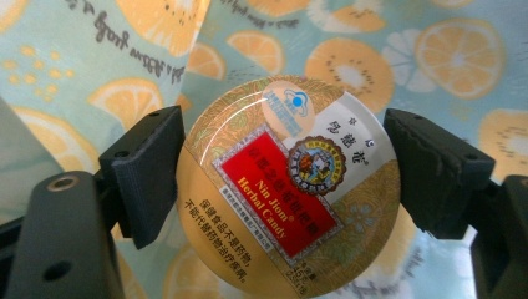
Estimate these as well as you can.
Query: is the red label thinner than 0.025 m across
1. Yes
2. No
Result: 1
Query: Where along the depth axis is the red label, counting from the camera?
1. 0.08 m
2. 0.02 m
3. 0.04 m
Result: 1
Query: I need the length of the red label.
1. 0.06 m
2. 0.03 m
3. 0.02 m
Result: 2
